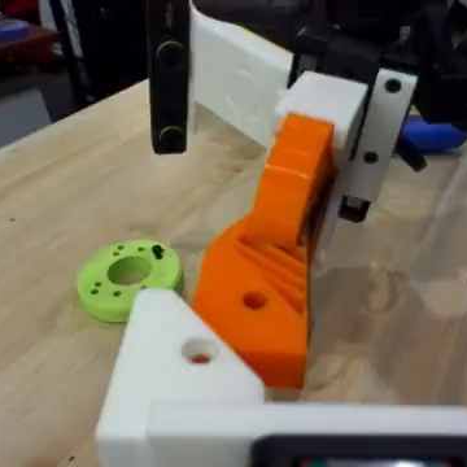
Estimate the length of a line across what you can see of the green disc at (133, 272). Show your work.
Real size ≈ 8.9 cm
Opposite edges: (82, 304), (172, 250)
Size in pixels = √((172 − 82)² + (304 − 250)²) = 105 px
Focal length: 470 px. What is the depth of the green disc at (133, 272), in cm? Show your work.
Distance = focal length × real size ÷ size in pixels = 470 × 8.9 ÷ 105 = 39.8 cm
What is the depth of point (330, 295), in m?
0.410
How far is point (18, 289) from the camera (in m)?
0.421
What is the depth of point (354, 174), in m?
0.251
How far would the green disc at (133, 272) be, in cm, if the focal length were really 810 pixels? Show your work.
Distance = focal length × real size ÷ size in pixels = 810 × 8.9 ÷ 105 = 68.7 cm
